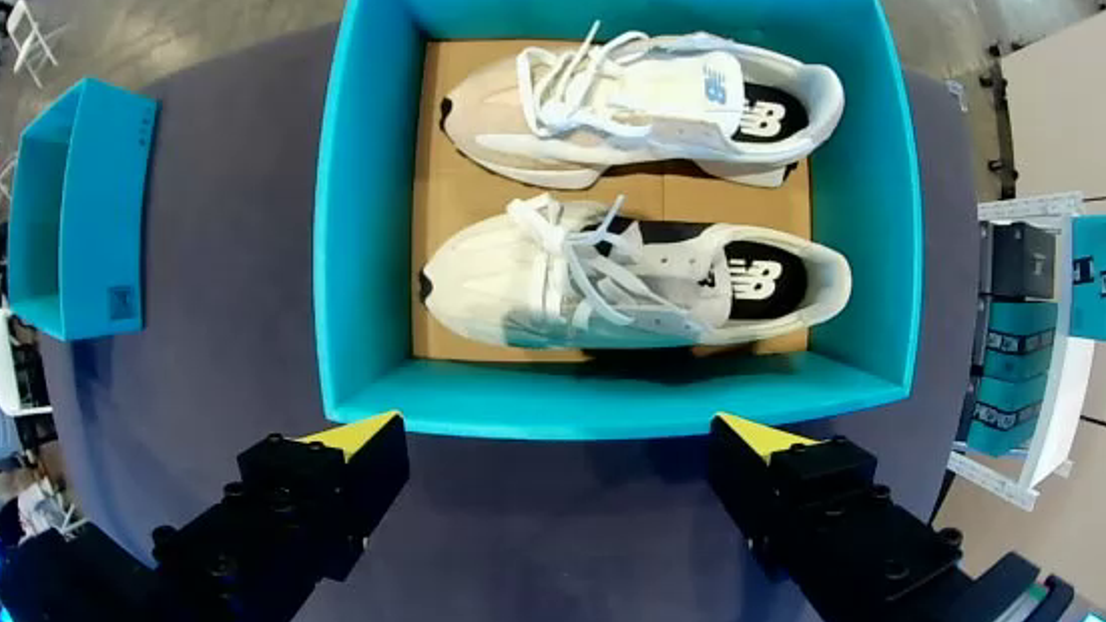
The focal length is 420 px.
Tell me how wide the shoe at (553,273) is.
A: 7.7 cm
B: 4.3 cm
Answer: A: 7.7 cm
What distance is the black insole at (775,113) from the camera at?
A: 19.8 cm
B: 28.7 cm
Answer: B: 28.7 cm
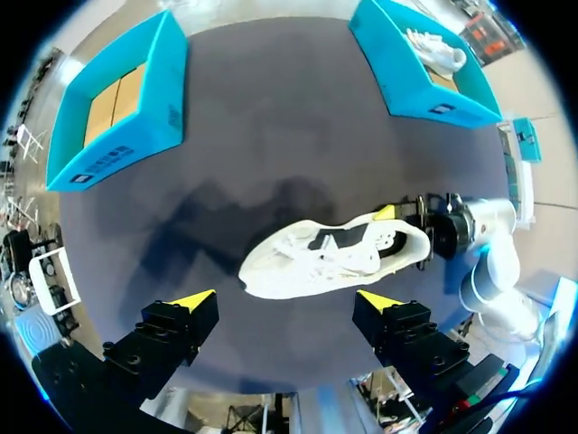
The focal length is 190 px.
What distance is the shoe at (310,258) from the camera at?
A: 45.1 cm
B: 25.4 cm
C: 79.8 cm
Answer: B: 25.4 cm
